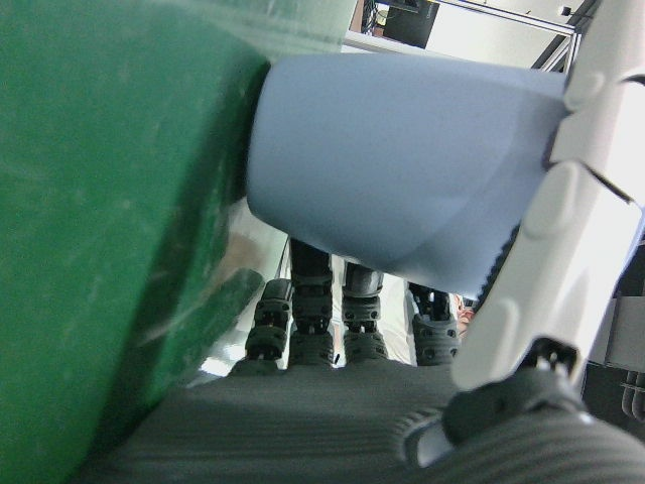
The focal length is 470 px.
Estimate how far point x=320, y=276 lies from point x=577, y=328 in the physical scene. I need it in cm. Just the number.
13.1
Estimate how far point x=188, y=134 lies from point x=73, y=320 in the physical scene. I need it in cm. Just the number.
4.3
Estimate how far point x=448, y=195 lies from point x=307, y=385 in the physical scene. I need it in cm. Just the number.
6.1
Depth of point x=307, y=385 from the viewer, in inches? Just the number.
4.5
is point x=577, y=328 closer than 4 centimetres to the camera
No.
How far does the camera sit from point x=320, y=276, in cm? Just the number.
19.6
